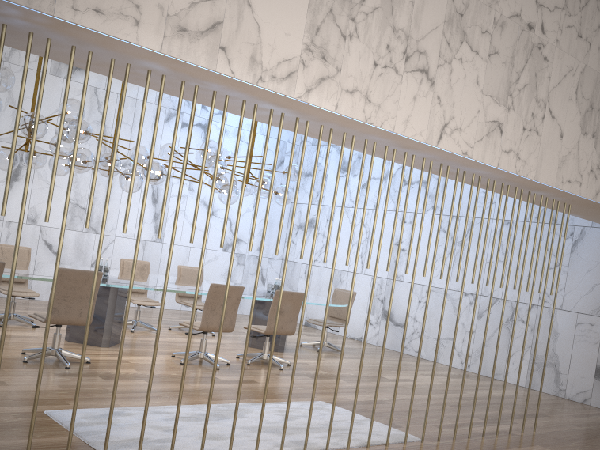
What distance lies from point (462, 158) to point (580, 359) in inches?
216

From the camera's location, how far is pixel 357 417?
22.2 ft

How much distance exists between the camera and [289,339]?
11.8 m

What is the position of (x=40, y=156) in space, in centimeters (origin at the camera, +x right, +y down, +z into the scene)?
(-312, -82, 838)

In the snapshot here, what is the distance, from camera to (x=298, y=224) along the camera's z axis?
14.9 metres

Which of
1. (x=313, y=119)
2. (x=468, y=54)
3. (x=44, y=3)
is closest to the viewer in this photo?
(x=44, y=3)

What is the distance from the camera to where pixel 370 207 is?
13476mm

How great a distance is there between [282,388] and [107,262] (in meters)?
2.78

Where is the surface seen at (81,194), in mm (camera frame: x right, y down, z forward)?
(-3772, -520, 12029)

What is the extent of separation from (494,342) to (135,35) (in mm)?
8807

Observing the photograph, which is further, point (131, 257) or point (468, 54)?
point (131, 257)

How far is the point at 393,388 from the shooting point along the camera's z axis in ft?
28.6

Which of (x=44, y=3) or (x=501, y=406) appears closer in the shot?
(x=44, y=3)

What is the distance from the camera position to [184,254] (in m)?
13.5

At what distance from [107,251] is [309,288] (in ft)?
13.9

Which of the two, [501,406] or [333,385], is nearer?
[501,406]

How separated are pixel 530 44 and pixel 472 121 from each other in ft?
3.54

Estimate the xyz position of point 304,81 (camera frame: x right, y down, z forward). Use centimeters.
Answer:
(3, -94, 463)

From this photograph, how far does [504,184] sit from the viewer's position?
7.18 m

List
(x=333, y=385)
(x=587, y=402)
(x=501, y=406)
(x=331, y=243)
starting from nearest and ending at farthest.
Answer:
(x=501, y=406)
(x=333, y=385)
(x=587, y=402)
(x=331, y=243)

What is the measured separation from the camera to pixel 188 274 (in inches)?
435

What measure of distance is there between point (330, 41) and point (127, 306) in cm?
220

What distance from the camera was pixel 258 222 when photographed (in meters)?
14.7
